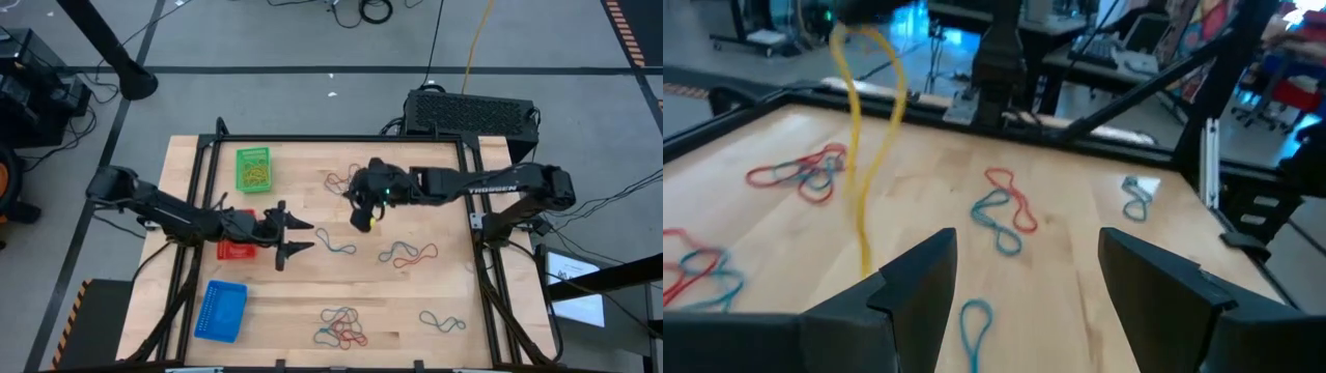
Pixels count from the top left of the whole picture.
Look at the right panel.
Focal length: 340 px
how far away is the spot at x=765, y=81 from the spot at x=716, y=147
[1] 122.5 inches
[2] 192.5 inches
[1]
The spot at x=765, y=81 vs the spot at x=1207, y=304: is the first one nearer the camera?
[1] No
[2] Yes
[1]
So how far away from us is the spot at x=1054, y=126 in this picture?
[1] 50.7 inches
[2] 25.4 inches
[2]
how much behind the spot at x=688, y=190 is the spot at x=716, y=147
[1] 13.4 inches
[2] 6.6 inches
[3] 3.3 inches
[3]
Which is nearer to the camera, would you say: the spot at x=994, y=48 or the spot at x=705, y=293?
[1] the spot at x=705, y=293
[2] the spot at x=994, y=48
[1]
If you stretched a string from the spot at x=705, y=293 straight to the spot at x=688, y=190, how long would it be?
[1] 3.6 inches
[2] 2.0 inches
[3] 1.1 inches
[4] 6.5 inches
[4]
